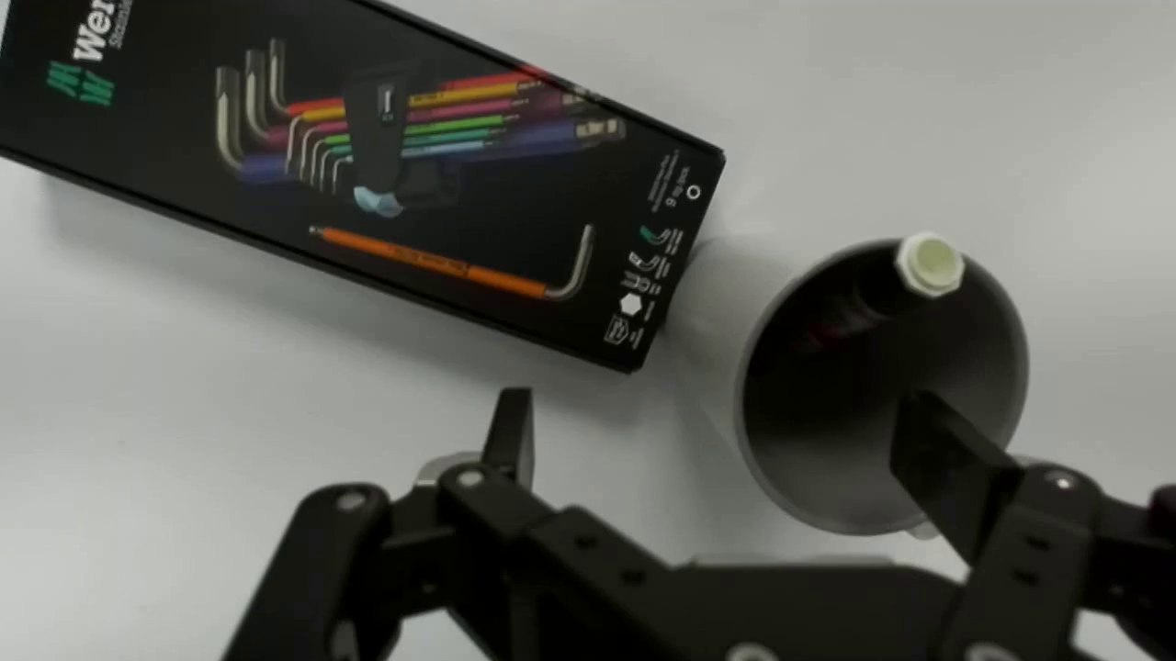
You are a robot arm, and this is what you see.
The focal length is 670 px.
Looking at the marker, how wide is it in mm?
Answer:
15 mm
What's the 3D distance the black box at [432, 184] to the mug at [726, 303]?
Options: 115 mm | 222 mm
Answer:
115 mm
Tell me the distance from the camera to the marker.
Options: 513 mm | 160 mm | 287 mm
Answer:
160 mm
